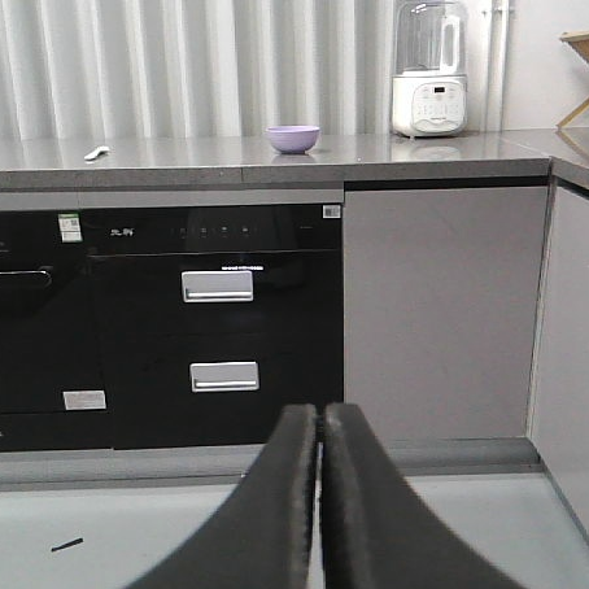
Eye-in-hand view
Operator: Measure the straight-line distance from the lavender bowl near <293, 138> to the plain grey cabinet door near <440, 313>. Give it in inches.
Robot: 21.1
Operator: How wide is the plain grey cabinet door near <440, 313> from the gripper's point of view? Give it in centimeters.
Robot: 44.7
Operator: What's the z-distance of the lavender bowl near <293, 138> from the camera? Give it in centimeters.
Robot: 150.6
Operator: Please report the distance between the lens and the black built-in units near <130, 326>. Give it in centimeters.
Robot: 151.9
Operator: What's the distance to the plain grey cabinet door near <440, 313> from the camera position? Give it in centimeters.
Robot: 152.4
